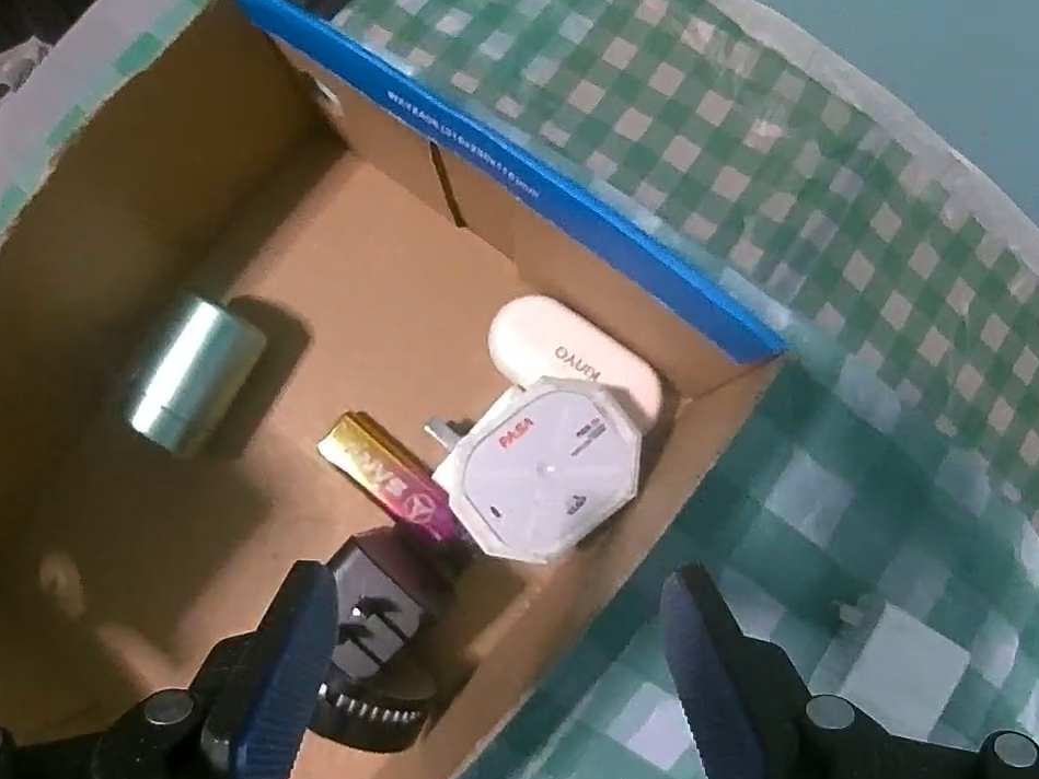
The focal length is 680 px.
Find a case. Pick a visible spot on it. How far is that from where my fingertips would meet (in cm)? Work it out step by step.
Where the fingertips would meet: at (502, 594), depth ≈ 12.9 cm
Case: at (575, 359), depth ≈ 25.3 cm
Forward = object depth - fingertip depth = 25.3 - 12.9 = 12.4 cm
Right of the fingertips ≈ 2.8 cm
Down from the fingertips ≈ -5.5 cm
Straight-line distance = √(forward² + right² + down²) = √(12.4² + 2.8² + (-5.5)²) = 13.9 cm
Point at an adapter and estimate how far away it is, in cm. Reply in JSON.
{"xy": [547, 474], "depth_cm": 22.7}
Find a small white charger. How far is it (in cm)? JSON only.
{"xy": [903, 665], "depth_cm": 22.9}
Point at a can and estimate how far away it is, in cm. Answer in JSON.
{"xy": [192, 375], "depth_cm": 24.9}
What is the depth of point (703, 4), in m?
0.634
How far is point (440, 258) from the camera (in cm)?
28.8
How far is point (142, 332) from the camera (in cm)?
29.1
